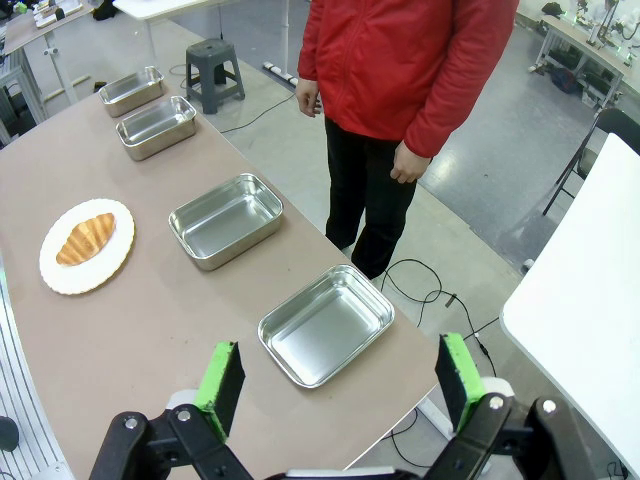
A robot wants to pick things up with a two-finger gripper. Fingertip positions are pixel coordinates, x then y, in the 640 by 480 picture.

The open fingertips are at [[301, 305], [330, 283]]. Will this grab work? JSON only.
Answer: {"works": false, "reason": "too_narrow"}

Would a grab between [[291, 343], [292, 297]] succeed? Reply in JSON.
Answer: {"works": false, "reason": "off_balance"}

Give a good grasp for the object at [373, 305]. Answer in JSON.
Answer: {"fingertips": [[305, 280], [327, 309]]}

